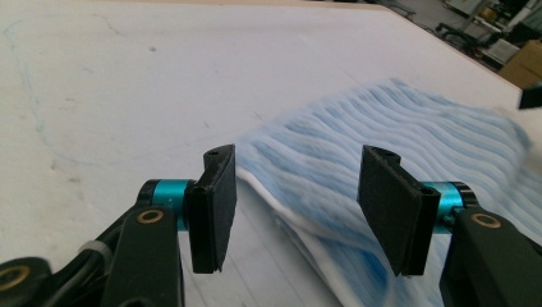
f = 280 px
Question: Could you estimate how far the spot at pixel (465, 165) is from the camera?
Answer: 24.1 cm

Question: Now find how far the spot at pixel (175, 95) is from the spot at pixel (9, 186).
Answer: 11.2 cm

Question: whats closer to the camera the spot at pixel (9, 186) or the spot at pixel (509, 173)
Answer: the spot at pixel (9, 186)

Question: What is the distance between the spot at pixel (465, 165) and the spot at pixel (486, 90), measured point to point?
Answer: 25.3 cm

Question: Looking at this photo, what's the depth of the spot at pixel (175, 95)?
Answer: 21.0 cm

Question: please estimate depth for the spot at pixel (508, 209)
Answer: 22.4 cm

